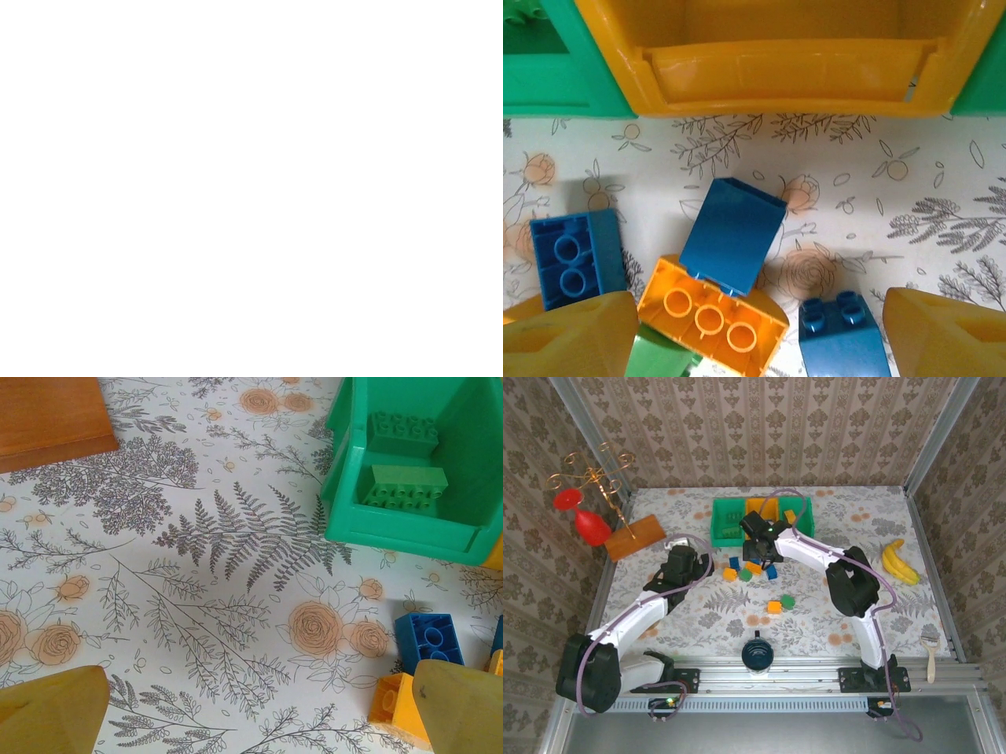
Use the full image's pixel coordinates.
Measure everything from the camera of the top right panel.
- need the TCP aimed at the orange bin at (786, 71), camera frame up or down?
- up
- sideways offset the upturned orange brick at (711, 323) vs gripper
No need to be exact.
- left: 21 millimeters
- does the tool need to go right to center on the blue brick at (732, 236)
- no
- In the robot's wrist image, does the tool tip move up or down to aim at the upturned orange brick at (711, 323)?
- down
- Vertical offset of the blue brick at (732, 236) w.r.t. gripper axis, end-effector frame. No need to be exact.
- up: 3 millimeters
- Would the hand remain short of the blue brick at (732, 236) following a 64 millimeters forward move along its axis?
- no
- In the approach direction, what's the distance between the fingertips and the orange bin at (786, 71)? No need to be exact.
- roughly 44 millimeters
